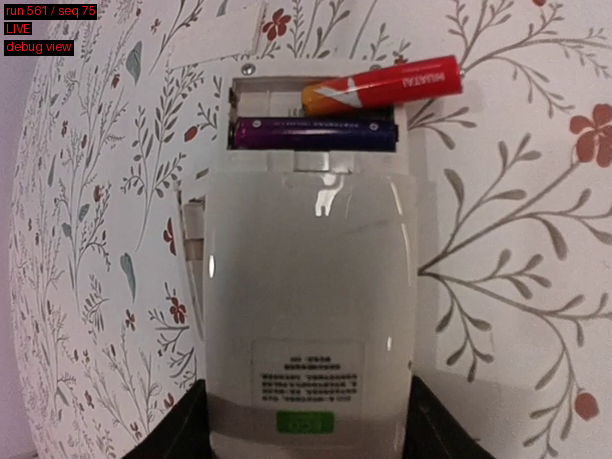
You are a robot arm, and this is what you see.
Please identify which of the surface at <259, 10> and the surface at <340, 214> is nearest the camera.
The surface at <340, 214>.
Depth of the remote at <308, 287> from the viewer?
3 in.
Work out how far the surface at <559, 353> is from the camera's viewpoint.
3 in.
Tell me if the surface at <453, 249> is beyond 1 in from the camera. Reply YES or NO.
YES.
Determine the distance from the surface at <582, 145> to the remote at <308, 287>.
3 in.
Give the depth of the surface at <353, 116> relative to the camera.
3 in.
